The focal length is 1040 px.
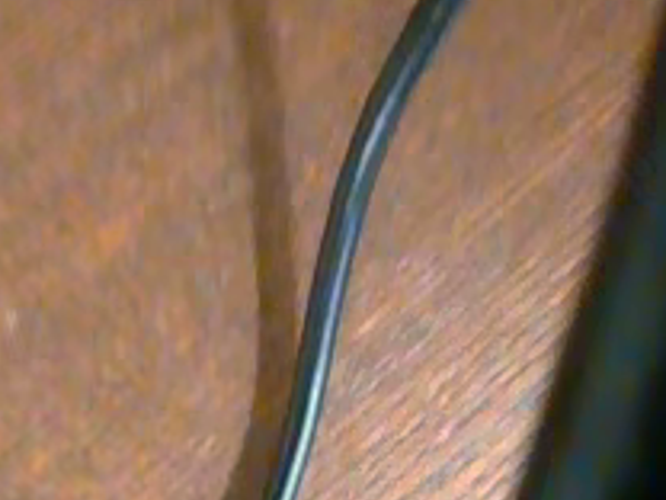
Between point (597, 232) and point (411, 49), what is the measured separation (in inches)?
1.74

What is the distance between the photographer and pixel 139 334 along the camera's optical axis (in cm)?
17.7

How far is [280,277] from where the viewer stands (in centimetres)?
18.0

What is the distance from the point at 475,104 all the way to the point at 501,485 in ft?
0.22

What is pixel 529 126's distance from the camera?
0.19 meters

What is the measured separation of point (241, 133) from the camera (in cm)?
18.0

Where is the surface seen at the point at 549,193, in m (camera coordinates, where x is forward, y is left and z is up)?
(0.186, -0.038, 0.010)

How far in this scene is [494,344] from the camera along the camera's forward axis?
0.18 m

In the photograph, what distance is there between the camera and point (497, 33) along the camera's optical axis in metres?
0.19

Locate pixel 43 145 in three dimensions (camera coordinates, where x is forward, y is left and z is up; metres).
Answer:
(0.176, 0.048, 0.017)

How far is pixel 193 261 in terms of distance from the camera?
0.585 feet

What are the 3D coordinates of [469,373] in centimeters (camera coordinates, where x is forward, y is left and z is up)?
(18.4, -2.4, -2.2)

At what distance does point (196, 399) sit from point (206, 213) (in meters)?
0.03

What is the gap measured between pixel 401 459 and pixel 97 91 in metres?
0.08

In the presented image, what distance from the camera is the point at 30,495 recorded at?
0.570ft

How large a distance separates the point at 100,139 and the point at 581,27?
0.09 m

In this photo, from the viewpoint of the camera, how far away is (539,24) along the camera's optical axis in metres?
0.19

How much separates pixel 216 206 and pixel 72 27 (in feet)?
0.12
